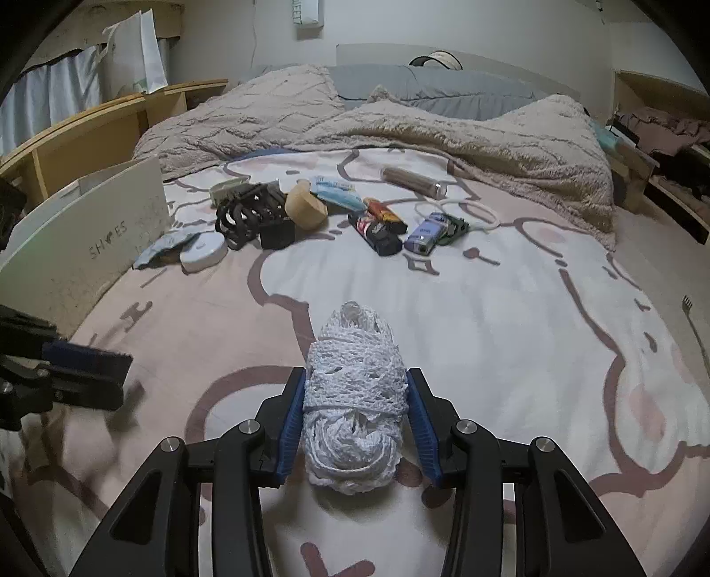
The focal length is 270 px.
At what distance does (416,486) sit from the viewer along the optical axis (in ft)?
0.315

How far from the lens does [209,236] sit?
24.7cm

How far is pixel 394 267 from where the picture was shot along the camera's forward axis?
0.702ft

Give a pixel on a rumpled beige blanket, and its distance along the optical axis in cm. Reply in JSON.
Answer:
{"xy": [400, 129], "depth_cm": 42.0}

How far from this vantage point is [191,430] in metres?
0.113

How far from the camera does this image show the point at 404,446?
0.365 ft

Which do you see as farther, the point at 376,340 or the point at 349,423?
the point at 376,340

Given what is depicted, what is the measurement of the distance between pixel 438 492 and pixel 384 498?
23mm

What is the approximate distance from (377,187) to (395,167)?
0.050m

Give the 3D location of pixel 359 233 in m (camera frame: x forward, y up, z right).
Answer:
(0.260, 0.071, 0.002)

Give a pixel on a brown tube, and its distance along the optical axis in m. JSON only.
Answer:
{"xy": [413, 182], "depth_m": 0.346}

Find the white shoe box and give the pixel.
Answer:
(84, 240)

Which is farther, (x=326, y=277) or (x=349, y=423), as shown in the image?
(x=326, y=277)

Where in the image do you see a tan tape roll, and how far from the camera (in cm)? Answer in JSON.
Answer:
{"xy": [304, 209], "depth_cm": 24.6}

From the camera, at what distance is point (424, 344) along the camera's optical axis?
0.158m

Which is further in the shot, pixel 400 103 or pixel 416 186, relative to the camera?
pixel 400 103

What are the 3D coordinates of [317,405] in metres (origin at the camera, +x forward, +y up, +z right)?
(0.092, -0.035, -0.014)

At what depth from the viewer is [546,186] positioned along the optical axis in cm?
32.4

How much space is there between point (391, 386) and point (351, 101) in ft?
2.932

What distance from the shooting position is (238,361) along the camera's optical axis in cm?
14.8

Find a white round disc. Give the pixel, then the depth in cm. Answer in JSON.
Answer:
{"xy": [204, 253], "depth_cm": 22.7}

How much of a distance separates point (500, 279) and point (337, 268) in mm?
133
